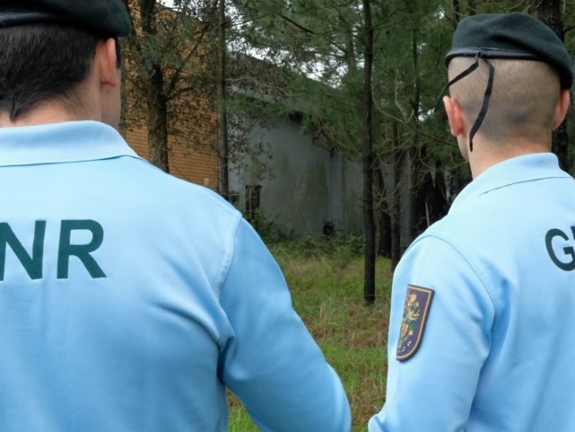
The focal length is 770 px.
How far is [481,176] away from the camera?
188cm

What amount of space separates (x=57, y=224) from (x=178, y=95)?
45.4 ft

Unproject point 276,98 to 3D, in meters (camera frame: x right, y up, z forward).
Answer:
(-0.23, 2.54, 16.62)

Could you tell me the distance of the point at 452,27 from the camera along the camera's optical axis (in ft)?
36.9

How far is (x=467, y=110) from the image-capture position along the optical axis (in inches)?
75.6

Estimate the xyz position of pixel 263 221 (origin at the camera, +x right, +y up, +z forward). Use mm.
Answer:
(-645, -143, 20599)

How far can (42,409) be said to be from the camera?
1204mm

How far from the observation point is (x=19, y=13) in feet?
4.33

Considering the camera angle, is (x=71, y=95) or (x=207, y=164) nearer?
(x=71, y=95)

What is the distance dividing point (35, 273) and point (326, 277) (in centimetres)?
1250

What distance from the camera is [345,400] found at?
1497mm

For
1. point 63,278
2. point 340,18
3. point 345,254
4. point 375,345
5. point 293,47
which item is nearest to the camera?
point 63,278

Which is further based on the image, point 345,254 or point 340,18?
point 345,254

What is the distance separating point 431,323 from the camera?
1638mm

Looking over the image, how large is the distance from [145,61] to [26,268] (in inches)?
516

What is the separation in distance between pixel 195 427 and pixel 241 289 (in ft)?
0.78

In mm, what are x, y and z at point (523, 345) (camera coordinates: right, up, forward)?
(508, -278, 1661)

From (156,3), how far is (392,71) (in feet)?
18.1

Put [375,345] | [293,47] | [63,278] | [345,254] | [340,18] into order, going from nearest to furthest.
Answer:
[63,278] < [375,345] < [340,18] < [293,47] < [345,254]

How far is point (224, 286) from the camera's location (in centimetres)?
126

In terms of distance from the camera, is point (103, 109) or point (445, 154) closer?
point (103, 109)

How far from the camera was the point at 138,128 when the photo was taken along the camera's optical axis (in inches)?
674

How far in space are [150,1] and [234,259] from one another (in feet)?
45.6
